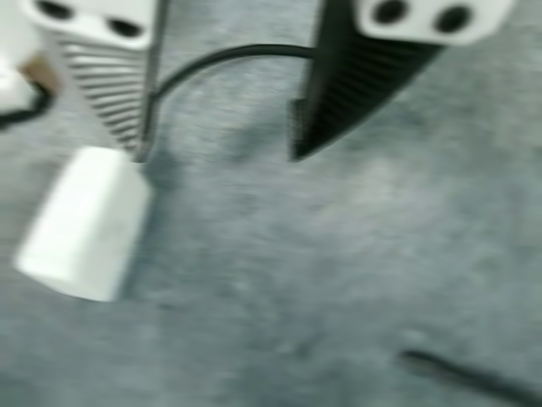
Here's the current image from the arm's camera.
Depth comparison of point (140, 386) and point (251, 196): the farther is point (251, 196).
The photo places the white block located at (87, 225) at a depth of 12 centimetres.
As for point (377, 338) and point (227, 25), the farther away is point (227, 25).
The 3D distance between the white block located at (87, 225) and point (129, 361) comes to 5 centimetres.
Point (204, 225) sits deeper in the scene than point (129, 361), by 2 centimetres.
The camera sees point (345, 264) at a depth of 14 centimetres.
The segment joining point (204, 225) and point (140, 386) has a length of 6 centimetres.
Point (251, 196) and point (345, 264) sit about 5 centimetres from each other.
